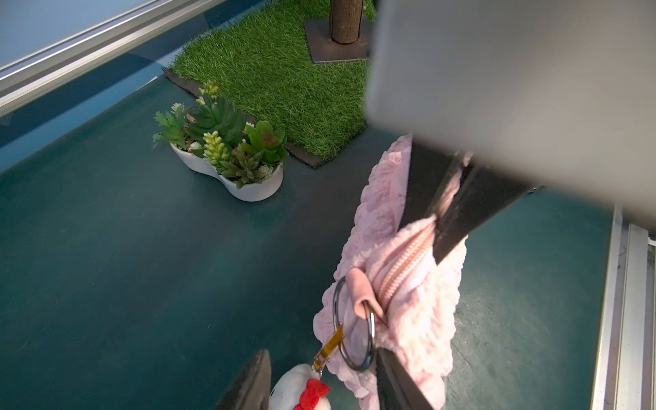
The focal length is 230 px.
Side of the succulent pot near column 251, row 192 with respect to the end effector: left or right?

Left

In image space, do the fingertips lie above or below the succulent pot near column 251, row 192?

Below

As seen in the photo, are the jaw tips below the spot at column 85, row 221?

Yes

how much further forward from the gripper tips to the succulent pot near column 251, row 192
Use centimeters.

Roughly 19.3 centimeters

